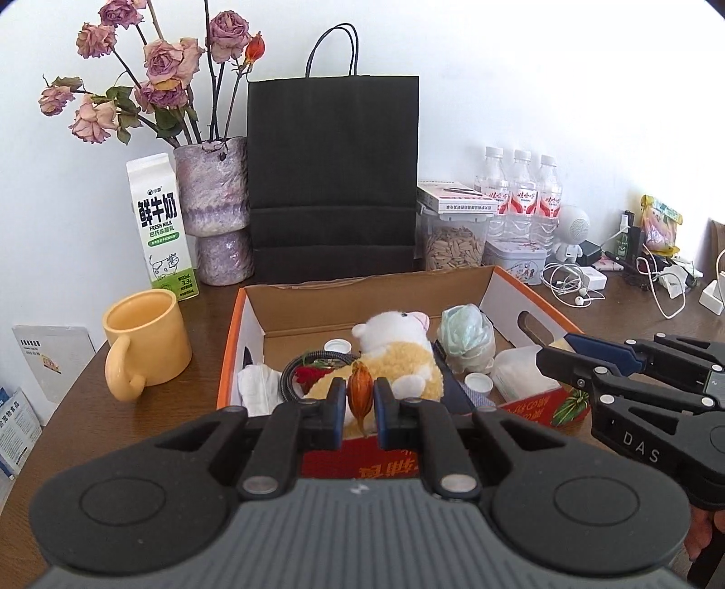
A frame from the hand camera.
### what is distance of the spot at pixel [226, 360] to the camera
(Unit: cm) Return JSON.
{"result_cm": 25.7}

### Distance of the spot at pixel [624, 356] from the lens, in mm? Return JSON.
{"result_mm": 167}

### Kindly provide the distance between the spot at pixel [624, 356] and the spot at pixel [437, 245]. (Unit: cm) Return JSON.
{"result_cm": 38.3}

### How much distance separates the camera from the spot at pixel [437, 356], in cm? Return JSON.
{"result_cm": 31.9}

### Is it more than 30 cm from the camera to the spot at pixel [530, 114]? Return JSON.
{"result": true}

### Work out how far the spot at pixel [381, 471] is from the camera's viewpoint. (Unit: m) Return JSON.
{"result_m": 0.223}

